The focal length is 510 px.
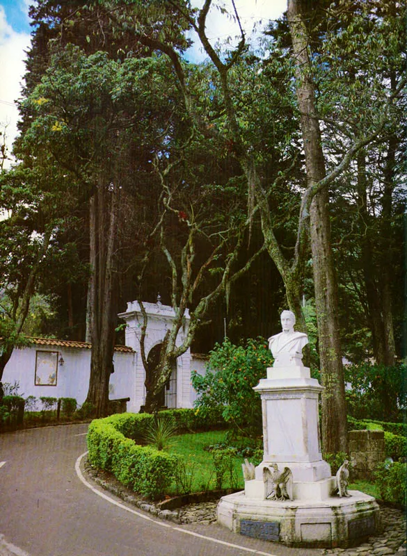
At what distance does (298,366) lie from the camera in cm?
836

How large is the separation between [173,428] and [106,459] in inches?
257

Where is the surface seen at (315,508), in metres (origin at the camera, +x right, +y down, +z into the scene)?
(1.56, 3.22, 7.17)

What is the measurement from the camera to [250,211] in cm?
1781

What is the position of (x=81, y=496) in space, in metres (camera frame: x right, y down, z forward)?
(-2.30, 4.13, 9.70)

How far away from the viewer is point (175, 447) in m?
15.0

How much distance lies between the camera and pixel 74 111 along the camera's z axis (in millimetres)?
19406

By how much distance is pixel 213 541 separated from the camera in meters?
7.04

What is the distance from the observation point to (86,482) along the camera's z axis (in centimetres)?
1097

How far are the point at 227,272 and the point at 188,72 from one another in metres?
6.92

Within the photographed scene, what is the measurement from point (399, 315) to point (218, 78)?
14.8 m

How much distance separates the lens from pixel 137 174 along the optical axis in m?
22.9

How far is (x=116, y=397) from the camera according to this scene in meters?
25.3

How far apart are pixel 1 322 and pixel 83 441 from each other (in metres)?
5.13

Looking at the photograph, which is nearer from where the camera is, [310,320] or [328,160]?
[328,160]

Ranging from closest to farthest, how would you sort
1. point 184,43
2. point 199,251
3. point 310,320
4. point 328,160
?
point 184,43 → point 328,160 → point 199,251 → point 310,320

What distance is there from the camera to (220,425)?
20.5 m

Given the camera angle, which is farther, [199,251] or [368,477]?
[199,251]

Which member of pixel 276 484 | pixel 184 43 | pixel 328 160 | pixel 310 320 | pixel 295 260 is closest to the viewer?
pixel 276 484

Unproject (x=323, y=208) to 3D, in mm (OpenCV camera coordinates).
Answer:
(2874, -1669, 12266)

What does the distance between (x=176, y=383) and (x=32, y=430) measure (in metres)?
9.90

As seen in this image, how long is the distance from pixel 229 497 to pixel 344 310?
19.6 meters

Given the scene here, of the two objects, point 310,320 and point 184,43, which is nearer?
point 184,43
